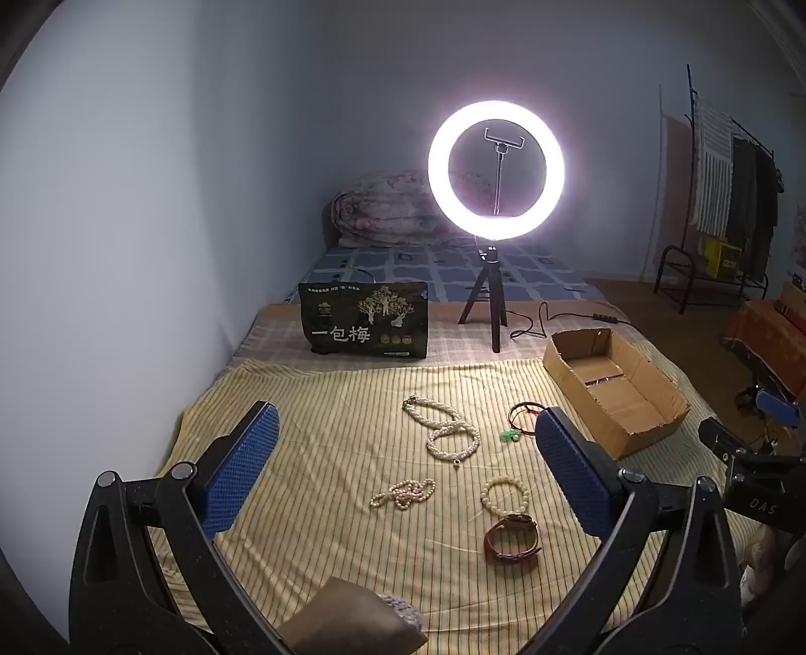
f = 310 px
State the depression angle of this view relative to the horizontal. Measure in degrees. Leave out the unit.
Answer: 31
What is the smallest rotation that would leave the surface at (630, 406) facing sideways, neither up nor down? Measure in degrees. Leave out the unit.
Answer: 85
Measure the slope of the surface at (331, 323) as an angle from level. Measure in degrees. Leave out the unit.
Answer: 78
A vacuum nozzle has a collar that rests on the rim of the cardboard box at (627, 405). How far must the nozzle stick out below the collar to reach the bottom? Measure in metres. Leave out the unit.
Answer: 0.057
